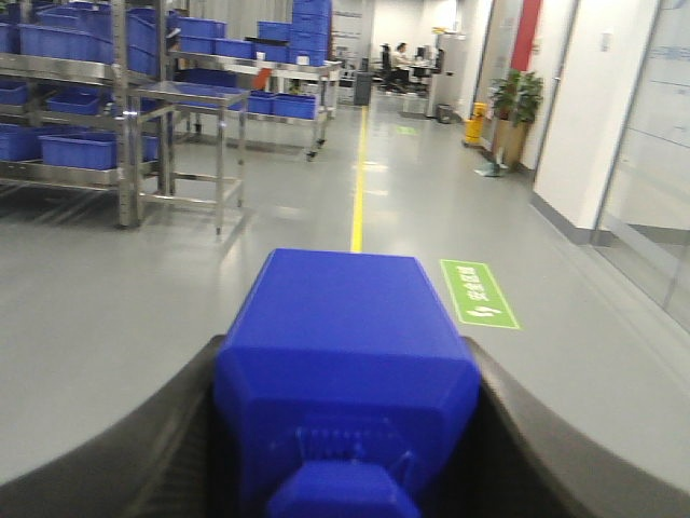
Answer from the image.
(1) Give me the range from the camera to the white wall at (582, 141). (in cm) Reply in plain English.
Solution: Its depth is about 359.0 centimetres.
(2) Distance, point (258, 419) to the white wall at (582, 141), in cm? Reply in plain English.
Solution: approx 391.5 centimetres
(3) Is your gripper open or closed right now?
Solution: It's hard to tell, because the blue and black parts at the bottom of the view don't clearly show whether the gripper is open or closed.
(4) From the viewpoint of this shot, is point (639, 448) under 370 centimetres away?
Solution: Yep.
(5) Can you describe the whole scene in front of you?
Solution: I'm looking down a bright indoor space with a smooth grey floor and a yellow line running along it. Metal racks with blue bins stand on the left, while white walls and a plant are on the right. A person is sitting at the far end, and a blue and black device fills the bottom of the view.
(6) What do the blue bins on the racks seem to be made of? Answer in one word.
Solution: Plastic
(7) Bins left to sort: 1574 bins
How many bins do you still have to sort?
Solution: I still have 1574 bins to sort.
